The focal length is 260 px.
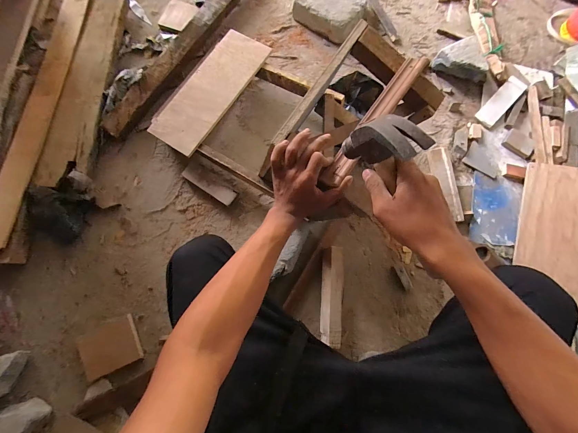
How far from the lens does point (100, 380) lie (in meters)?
0.604

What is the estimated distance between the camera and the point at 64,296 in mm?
690

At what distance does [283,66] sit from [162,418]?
91.2cm

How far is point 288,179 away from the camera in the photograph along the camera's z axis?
0.425 meters

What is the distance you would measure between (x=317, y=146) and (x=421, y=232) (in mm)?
220

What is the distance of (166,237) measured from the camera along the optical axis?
28.17 inches

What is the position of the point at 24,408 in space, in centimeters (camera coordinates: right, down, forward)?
(-57.0, 41.4, 56.3)

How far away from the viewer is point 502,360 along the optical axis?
25.7 cm

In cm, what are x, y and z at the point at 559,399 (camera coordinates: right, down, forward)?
(23.3, 15.7, 22.5)

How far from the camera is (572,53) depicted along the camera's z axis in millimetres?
821

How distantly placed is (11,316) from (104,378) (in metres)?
0.300

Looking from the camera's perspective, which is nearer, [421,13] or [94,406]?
[94,406]

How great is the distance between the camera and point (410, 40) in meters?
0.876

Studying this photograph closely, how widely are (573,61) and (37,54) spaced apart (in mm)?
1682

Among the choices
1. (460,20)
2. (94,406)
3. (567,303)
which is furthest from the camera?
(460,20)

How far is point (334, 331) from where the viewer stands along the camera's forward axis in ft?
2.021

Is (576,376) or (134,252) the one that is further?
(134,252)

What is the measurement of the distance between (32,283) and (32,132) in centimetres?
42.6

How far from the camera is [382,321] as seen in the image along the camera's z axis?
26.69 inches

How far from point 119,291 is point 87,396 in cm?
23.6

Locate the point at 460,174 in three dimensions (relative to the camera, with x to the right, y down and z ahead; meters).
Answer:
(0.503, -0.121, 0.764)

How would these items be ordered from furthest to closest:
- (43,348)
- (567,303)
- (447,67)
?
(447,67), (43,348), (567,303)

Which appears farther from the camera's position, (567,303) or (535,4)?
(535,4)
